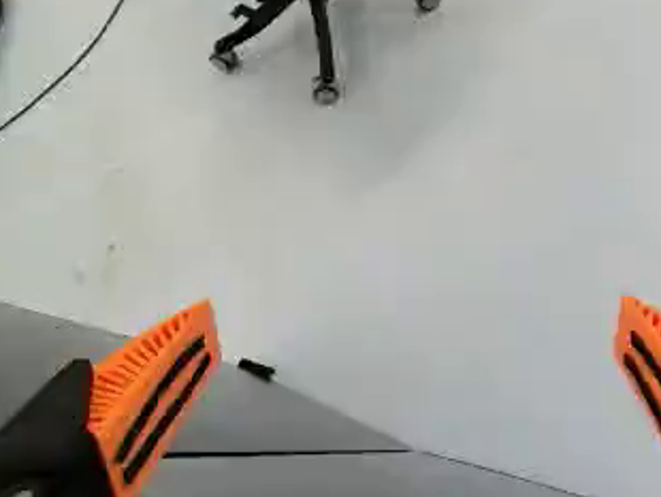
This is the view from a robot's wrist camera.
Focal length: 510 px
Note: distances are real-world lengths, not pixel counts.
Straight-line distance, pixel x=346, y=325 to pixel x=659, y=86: 85.8 cm.
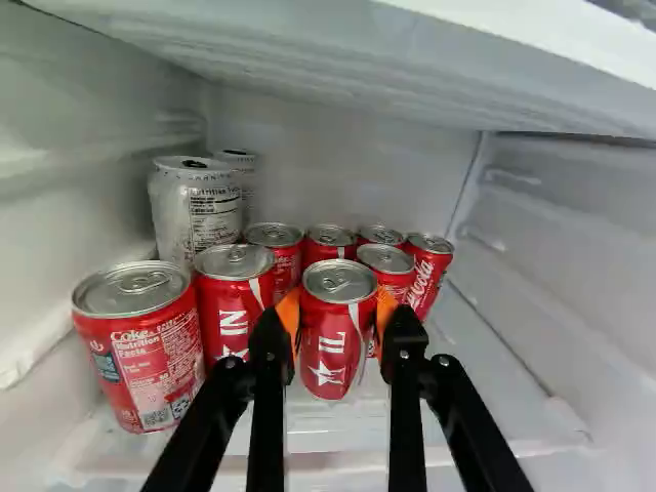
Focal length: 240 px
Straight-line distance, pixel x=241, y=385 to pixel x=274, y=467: 4.4 cm.
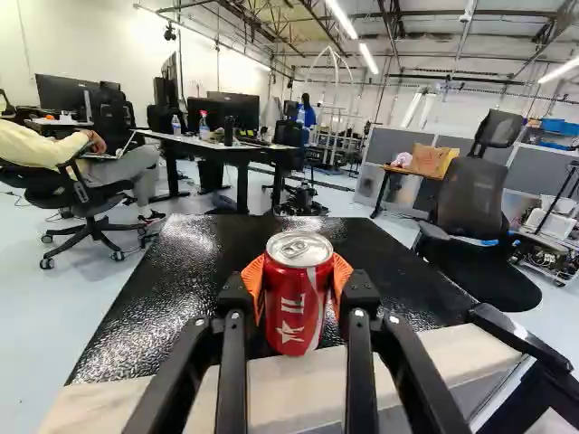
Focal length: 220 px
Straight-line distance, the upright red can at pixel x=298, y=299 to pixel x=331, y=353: 8.4 cm.
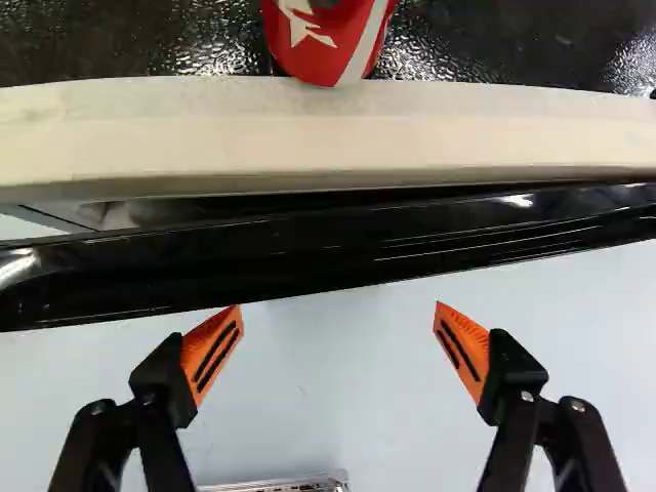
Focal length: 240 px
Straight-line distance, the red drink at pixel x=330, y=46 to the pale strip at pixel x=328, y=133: 4.3 cm.
